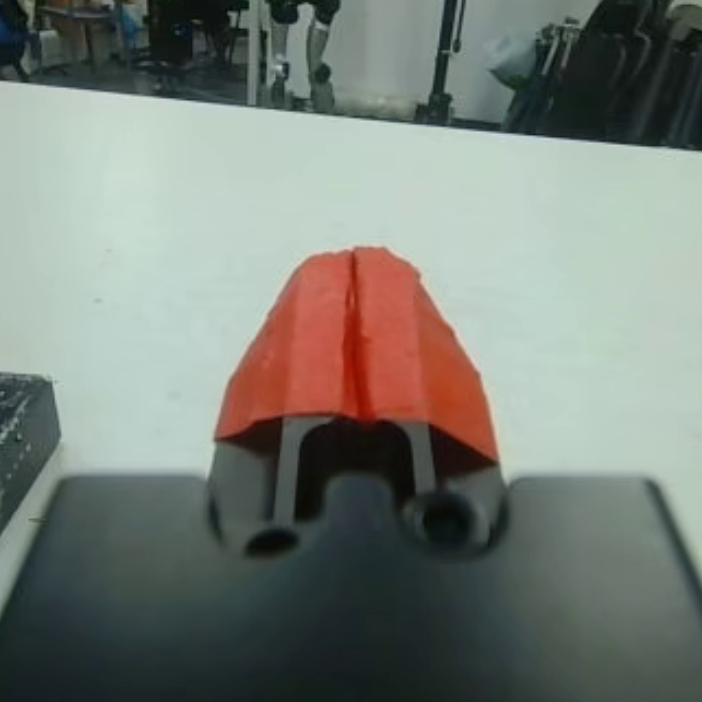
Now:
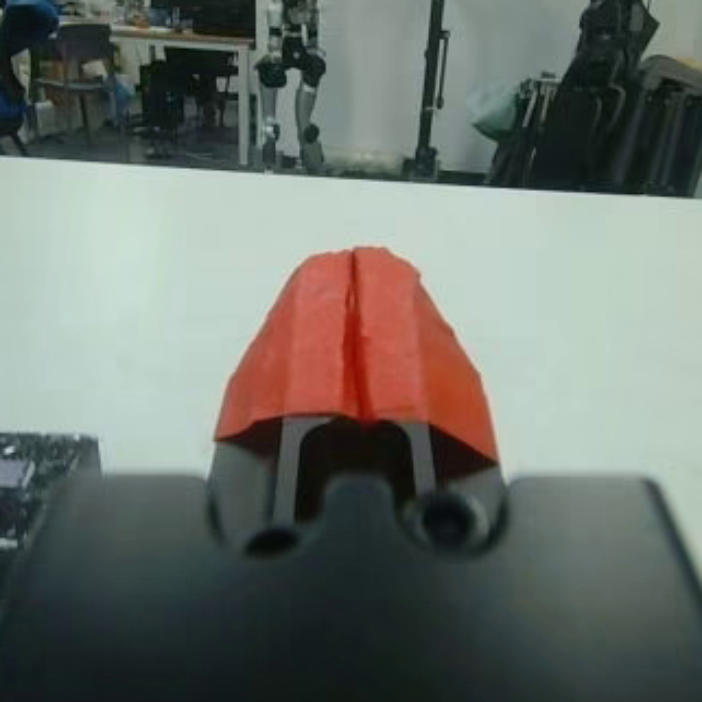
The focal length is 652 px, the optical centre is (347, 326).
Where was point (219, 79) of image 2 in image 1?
[230, 13]
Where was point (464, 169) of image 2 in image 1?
[479, 118]
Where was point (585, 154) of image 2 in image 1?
[605, 104]
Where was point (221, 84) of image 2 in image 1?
[232, 18]
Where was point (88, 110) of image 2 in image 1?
[94, 41]
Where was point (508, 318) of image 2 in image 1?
[511, 269]
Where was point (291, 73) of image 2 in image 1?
[304, 8]
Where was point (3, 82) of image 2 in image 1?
[4, 7]
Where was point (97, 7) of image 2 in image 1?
out of view
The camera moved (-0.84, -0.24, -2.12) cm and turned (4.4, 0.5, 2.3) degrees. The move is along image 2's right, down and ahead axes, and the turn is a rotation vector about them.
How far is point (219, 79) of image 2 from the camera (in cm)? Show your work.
In image 1: (230, 13)
Lens distortion: small
With the camera's turn undone = (230, 13) rotated by (-4.4, -0.5, -2.3) degrees = (217, 77)
Shift in x = 217 − 219 = -2 px, too small to triangulate
Estimated depth ≈ 351.0 cm
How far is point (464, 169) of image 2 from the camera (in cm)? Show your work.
In image 1: (479, 118)
Lens distortion: small
With the camera's turn undone = (479, 118) rotated by (-4.4, -0.5, -2.3) degrees = (463, 167)
Shift in y = 167 − 169 = -2 px, too small to triangulate
Estimated depth ≈ 326.3 cm
